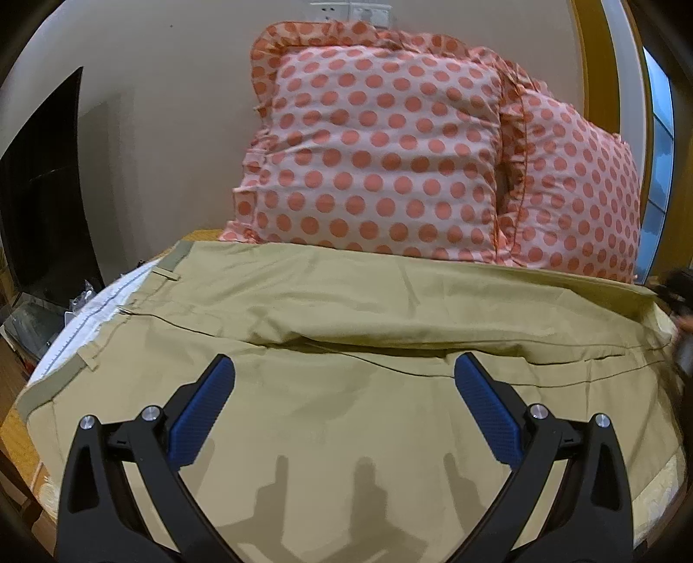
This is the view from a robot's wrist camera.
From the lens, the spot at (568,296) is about 29.0 cm away.
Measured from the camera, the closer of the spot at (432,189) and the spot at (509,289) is the spot at (509,289).
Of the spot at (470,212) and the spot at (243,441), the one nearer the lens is the spot at (243,441).
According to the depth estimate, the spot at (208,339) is 21.8 cm from the camera.
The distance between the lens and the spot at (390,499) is 12.4 cm.
